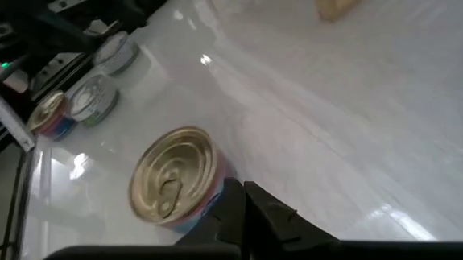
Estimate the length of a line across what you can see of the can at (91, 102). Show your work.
Real size: about 8.0 cm
Endpoints: (75, 119), (110, 84)
Apparent size = sqrt((110 - 75)^2 + (119 - 84)^2) = 49 px
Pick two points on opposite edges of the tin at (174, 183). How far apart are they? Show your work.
Real size: about 7.9 cm
Endpoints: (143, 219), (212, 140)
Apparent size = sqrt((212 - 143)^2 + (219 - 140)^2) = 105 px
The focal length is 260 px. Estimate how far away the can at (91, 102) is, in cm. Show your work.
Distance = focal length * real size / apparent size = 260 * 8.0 / 49 = 42.4 cm
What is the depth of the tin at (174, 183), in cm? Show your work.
Distance = focal length * real size / apparent size = 260 * 7.9 / 105 = 19.6 cm
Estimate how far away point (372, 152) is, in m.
0.184
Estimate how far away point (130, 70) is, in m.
0.480
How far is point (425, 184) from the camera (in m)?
0.158
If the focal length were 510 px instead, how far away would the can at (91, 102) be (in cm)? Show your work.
Distance = focal length * real size / apparent size = 510 * 8.0 / 49 = 83.3 cm
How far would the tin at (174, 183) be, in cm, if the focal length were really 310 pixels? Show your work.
Distance = focal length * real size / apparent size = 310 * 7.9 / 105 = 23.3 cm
